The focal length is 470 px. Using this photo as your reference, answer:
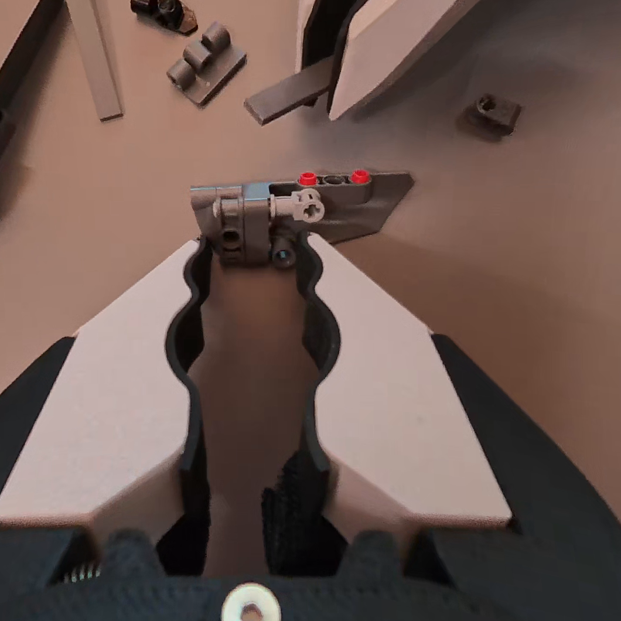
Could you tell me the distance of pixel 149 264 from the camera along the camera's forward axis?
0.151 m

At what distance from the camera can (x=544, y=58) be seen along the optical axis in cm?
16.6

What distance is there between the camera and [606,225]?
0.166 meters

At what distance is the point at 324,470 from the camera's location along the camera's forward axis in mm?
71

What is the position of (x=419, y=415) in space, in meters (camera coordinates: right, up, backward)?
(0.017, -0.017, -0.080)

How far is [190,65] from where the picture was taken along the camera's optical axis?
5.88 inches

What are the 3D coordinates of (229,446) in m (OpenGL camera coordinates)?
(-0.028, -0.043, -0.152)

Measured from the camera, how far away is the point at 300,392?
0.508 feet

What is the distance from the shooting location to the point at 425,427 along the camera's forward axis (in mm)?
78

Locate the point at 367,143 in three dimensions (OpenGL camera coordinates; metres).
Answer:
(0.017, 0.056, -0.159)

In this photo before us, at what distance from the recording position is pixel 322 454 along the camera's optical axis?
0.072 m

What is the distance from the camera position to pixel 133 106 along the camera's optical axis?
0.152m

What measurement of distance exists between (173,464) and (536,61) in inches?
6.79
